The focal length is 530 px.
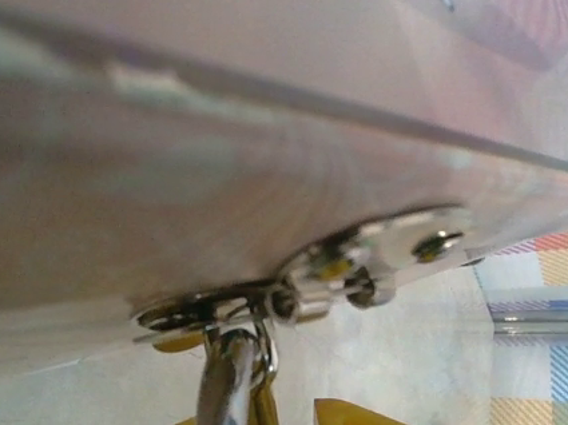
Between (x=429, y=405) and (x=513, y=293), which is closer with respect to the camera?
(x=429, y=405)

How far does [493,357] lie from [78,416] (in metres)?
0.80

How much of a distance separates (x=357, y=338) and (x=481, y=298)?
1.488ft

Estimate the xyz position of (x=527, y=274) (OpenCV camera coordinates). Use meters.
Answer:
(0.356, 0.091, 0.766)

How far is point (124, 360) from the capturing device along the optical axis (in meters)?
0.20

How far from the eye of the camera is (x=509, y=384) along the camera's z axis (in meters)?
0.81

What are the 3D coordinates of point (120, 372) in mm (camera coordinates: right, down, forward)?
(-60, 59, 192)

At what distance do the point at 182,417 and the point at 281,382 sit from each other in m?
0.08

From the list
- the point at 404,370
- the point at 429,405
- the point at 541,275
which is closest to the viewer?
the point at 404,370

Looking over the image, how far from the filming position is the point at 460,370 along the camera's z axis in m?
0.61

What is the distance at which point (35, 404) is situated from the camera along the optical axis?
0.532 feet

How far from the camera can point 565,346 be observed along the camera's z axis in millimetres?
805

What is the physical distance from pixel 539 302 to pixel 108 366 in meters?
0.78

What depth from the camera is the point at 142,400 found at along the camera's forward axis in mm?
199

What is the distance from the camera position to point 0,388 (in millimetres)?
153

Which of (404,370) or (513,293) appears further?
(513,293)

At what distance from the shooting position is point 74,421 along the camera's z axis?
173mm
